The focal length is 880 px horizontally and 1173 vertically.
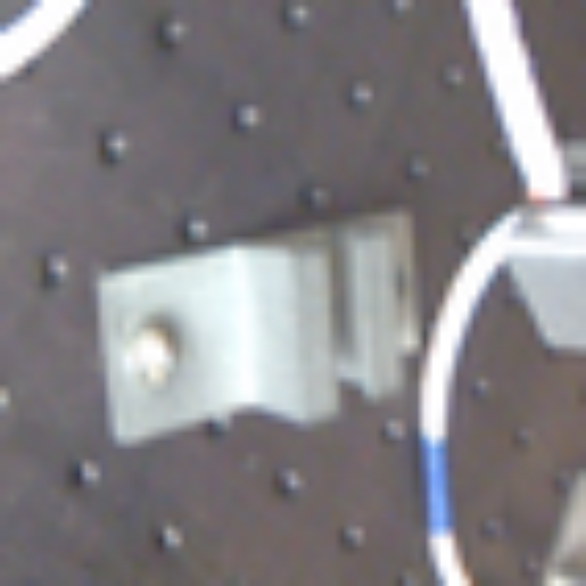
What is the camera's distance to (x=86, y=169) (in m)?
0.188

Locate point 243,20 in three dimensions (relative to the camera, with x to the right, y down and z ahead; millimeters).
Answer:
(-12, -49, 208)

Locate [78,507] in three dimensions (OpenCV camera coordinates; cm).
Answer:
(-4.8, 3.6, 19.1)

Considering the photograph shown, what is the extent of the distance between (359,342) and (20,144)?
8.3 centimetres

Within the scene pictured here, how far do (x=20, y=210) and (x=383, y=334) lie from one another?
0.084 meters

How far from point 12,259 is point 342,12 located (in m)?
0.098

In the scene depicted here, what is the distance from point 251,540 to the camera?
0.216 metres

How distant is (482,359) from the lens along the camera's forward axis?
258mm

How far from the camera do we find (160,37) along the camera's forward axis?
20.3 cm

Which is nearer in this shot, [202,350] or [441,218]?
[202,350]

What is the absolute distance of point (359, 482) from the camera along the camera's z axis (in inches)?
9.21

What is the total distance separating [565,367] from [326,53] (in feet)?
0.393

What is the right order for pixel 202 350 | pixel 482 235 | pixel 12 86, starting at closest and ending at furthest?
1. pixel 12 86
2. pixel 202 350
3. pixel 482 235

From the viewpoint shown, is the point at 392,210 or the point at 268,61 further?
the point at 392,210

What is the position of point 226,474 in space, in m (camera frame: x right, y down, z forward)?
(-0.016, 0.033, 0.211)

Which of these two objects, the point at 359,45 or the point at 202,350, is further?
the point at 359,45

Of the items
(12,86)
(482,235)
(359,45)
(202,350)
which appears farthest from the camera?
(482,235)

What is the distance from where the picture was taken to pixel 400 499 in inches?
9.55

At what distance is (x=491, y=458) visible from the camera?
0.860 feet

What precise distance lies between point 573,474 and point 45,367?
7.17 inches

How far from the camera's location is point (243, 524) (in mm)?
215

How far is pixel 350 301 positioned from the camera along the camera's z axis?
0.214 m

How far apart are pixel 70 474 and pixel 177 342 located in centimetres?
3.3
